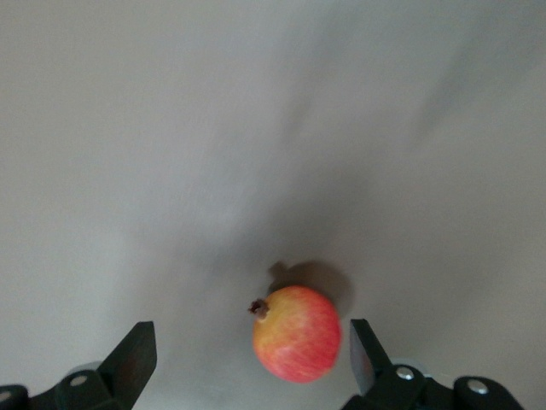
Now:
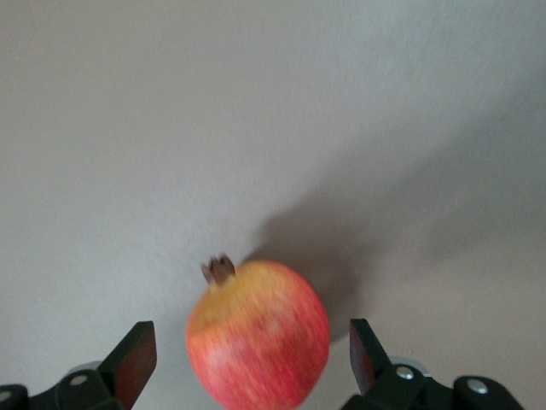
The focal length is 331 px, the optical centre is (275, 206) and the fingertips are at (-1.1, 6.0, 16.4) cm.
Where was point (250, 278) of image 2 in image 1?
[279, 310]
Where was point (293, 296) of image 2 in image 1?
[309, 313]
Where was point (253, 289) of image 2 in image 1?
[284, 318]
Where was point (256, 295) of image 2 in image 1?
[286, 322]
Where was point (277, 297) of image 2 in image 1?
[299, 318]
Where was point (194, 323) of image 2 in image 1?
[256, 346]
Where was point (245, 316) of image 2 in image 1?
[284, 336]
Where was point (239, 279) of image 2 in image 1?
[273, 313]
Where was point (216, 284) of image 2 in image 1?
[260, 319]
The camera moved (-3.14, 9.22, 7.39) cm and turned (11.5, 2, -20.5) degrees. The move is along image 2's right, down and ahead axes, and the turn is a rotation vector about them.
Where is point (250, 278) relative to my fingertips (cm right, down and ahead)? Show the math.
In image 1: (279, 310)
Lens distortion: small
With the camera's turn undone = (279, 310) rotated by (-11.5, -2, 20.5) degrees = (215, 380)
Parallax in y = 380 − 278 = 102 px
Pixels from centre = 380 − 206 = 174 px
Depth = (focal length × move down − pixels from centre × move ahead) ÷ parallax = (331 × 9.22 − 174 × 7.39) ÷ 102 = (3051.82 − 1285.86) ÷ 102 = 1765.96 ÷ 102 = 17.3 cm
Right of the camera = (x − centre x) × depth ÷ focal length = (250 − 275) × 17.3 ÷ 331 = -1.3 cm
Down from the camera = (y − centre y) × depth ÷ focal length = (278 − 206) × 17.3 ÷ 331 = 3.8 cm
Offset = (right, down, depth) − fingertips = (-1.3, 3.8, 17.3) − (-1.1, 6.0, 16.4) = (-0.2, -2.2, 0.9) cm
Between the fingers? no
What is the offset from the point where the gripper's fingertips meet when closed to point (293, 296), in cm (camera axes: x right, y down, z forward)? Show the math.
In image 1: (309, 313)
Lens distortion: small
With the camera's turn undone = (309, 313) rotated by (-11.5, -2, 20.5) degrees = (244, 395)
Parallax in y = 395 − 296 = 99 px
Pixels from centre = 395 − 206 = 189 px
Depth = (focal length × move down − pixels from centre × move ahead) ÷ parallax = (331 × 9.22 − 189 × 7.39) ÷ 99 = (3051.82 − 1396.71) ÷ 99 = 1655.11 ÷ 99 = 16.7 cm
Right of the camera = (x − centre x) × depth ÷ focal length = (293 − 275) × 16.7 ÷ 331 = 0.9 cm
Down from the camera = (y − centre y) × depth ÷ focal length = (296 − 206) × 16.7 ÷ 331 = 4.5 cm
Offset = (right, down, depth) − fingertips = (0.9, 4.5, 16.7) − (-1.1, 6.0, 16.4) = (2.0, -1.5, 0.3) cm
Between the fingers? maybe
